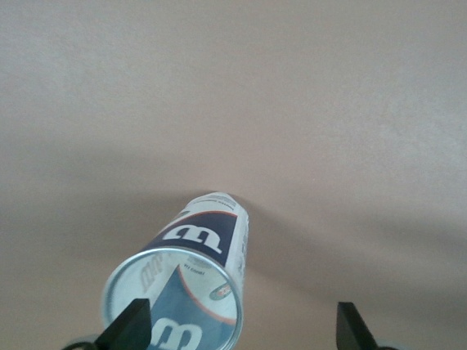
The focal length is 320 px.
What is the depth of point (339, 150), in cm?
35.9
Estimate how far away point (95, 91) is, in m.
0.344
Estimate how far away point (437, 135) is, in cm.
35.8
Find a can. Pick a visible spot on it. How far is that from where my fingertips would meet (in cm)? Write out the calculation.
Where the fingertips would meet: pixel (244, 319), depth ~ 16.4 cm
Can: pixel (204, 333), depth ~ 19.2 cm
Forward = object depth - fingertip depth = 19.2 - 16.4 = 2.8 cm
Right of the fingertips ~ -2.6 cm
Down from the fingertips ~ 1.9 cm
Straight-line distance = sqrt(forward**2 + right**2 + down**2) = sqrt(2.8**2 + (-2.6)**2 + 1.9**2) = 4.3 cm
